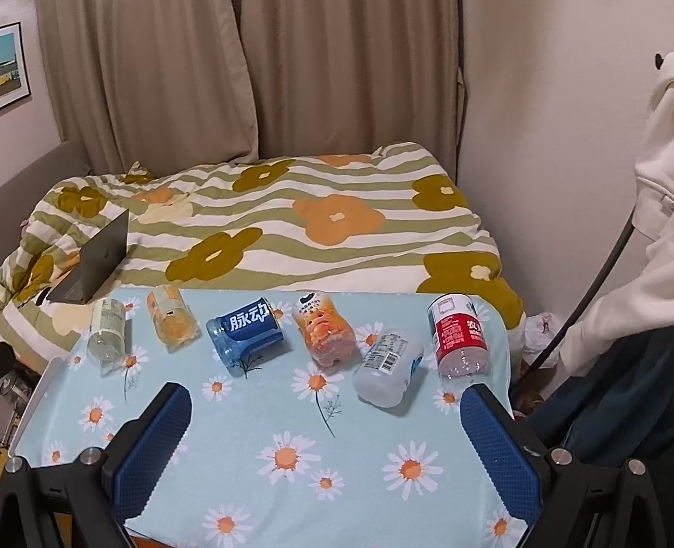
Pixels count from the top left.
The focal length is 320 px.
Question: Which is farther from the spot the photo was taken from, the point at column 553, row 490 or the red-label cup near column 459, row 340? Use a full sentence.
Answer: Given the point at column 553, row 490 and the red-label cup near column 459, row 340, the farther one from the lens is the red-label cup near column 459, row 340.

Question: Need depth of the green-label cup near column 108, row 332 from the camera. No need to be exact. Use a full sentence.
Answer: The picture puts the green-label cup near column 108, row 332 at a depth of 37cm.

Question: Depth of the point at column 179, row 49 from the viewer? No need to be exact. Use a full sentence.
Answer: In camera coordinates, the point at column 179, row 49 has a depth of 110cm.

Question: Find the depth of the point at column 296, row 253. No need to be exact. Use a full sentence.
Answer: The range from the camera to the point at column 296, row 253 is 86cm.

